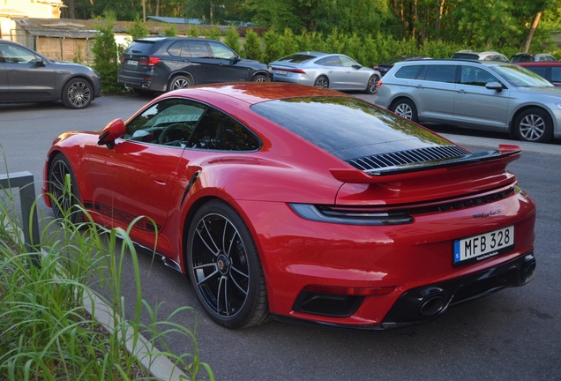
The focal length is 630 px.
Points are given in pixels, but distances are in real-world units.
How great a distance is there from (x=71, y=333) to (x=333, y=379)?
1.41 meters

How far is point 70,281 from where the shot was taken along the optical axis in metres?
2.65

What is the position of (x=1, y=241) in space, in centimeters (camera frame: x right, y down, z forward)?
(-147, 27, 330)

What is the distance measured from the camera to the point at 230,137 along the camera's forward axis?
4.06 m

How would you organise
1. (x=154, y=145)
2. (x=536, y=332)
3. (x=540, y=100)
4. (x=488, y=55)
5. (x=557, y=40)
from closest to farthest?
(x=536, y=332) → (x=154, y=145) → (x=540, y=100) → (x=488, y=55) → (x=557, y=40)

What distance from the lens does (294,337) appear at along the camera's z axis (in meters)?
3.77

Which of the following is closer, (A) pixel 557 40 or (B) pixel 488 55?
(B) pixel 488 55

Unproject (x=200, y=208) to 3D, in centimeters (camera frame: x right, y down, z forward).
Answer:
(-50, 11, 389)

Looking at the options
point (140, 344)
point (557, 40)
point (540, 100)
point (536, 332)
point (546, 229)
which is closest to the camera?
point (140, 344)

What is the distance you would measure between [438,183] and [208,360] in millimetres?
1591

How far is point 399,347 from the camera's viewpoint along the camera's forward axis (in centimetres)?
364

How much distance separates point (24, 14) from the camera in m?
49.8

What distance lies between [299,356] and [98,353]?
3.72 feet

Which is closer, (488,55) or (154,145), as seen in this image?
(154,145)

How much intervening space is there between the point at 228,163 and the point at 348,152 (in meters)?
0.74

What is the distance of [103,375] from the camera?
2502 mm

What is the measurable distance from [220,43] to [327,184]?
56.0 ft

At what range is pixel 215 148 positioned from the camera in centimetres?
409

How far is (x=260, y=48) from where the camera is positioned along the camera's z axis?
81.9ft

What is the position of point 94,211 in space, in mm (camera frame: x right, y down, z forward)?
(-1530, 171, 5156)

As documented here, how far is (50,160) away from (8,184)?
2.21 metres

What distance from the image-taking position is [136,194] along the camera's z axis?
15.0ft
